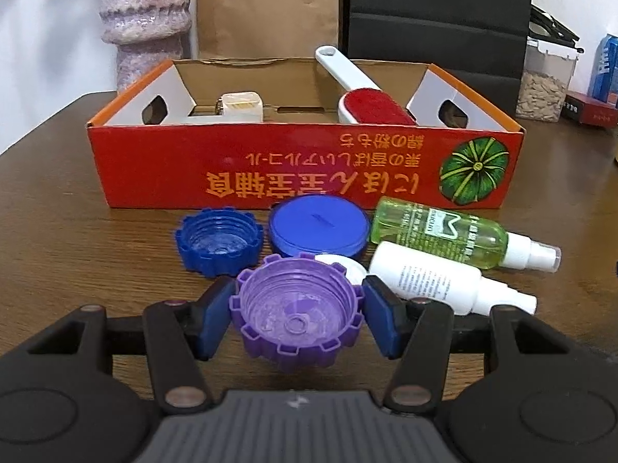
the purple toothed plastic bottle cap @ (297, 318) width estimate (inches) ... 2
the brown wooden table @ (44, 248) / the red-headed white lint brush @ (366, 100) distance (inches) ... 12
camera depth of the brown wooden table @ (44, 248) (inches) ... 9
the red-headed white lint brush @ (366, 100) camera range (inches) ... 14
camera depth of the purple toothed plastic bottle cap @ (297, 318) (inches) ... 6
